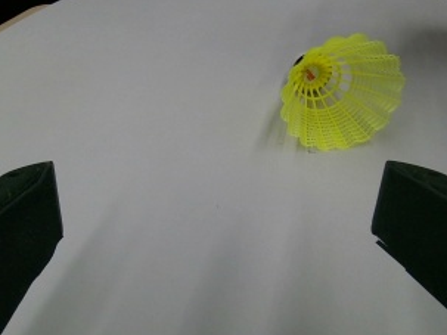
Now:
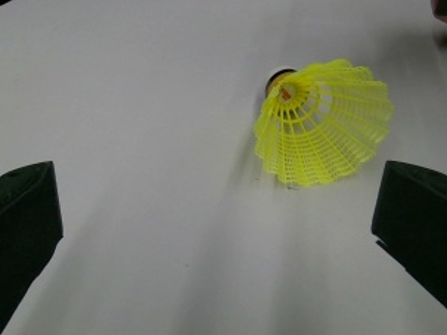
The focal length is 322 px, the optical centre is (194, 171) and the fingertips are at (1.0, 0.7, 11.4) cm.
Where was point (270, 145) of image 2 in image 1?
[294, 114]
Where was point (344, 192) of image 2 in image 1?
[358, 157]
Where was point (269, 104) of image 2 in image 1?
[294, 79]
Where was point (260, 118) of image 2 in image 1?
[286, 86]
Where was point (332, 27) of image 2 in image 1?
[357, 22]
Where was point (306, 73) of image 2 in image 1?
[328, 50]
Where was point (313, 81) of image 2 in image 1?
[335, 62]
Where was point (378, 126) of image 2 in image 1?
[391, 97]
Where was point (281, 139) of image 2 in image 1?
[304, 112]
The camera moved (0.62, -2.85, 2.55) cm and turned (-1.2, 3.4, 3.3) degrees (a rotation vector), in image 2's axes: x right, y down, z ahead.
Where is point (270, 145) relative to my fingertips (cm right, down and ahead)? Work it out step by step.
In image 1: (294, 114)
Lens distortion: small
Corrected for the turn = (294, 114) rotated by (1.2, -3.4, -3.3) degrees = (270, 103)
Parallax in y = 103 - 145 = -42 px
Pixels from centre = 103 - 171 = -68 px
Depth = (focal length · move down - pixels from centre · move ahead) / parallax = (322 · (-2.85) - (-68) · 2.55) / (-42) = (-917.7 - (-173.4)) / (-42) = -744.3 / (-42) = 17.7 cm
Right of the camera = (x - centre x) · depth / focal length = (270 - 194) · 17.7 / 322 = 4.2 cm
Down from the camera = (y - centre y) · depth / focal length = (145 - 171) · 17.7 / 322 = -1.4 cm
From the fingertips = (right, down, depth) - fingertips = (4.2, -1.4, 17.7) - (1.0, 0.7, 11.4) = (3.2, -2.1, 6.3) cm
Would closing now pinch that exact spot? no
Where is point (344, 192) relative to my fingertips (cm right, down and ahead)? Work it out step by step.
In image 1: (358, 157)
Lens distortion: small
Corrected for the turn = (358, 157) rotated by (1.2, -3.4, -3.3) degrees = (334, 142)
Parallax in y = 142 - 192 = -50 px
Pixels from centre = 142 - 171 = -29 px
Depth = (focal length · move down - pixels from centre · move ahead) / parallax = (322 · (-2.85) - (-29) · 2.55) / (-50) = (-917.7 - (-73.95)) / (-50) = -843.75 / (-50) = 16.9 cm
Right of the camera = (x - centre x) · depth / focal length = (344 - 194) · 16.9 / 322 = 7.9 cm
Down from the camera = (y - centre y) · depth / focal length = (192 - 171) · 16.9 / 322 = 1.1 cm
From the fingertips = (right, down, depth) - fingertips = (7.9, 1.1, 16.9) - (1.0, 0.7, 11.4) = (6.9, 0.4, 5.5) cm
Would closing now pinch that exact spot? no
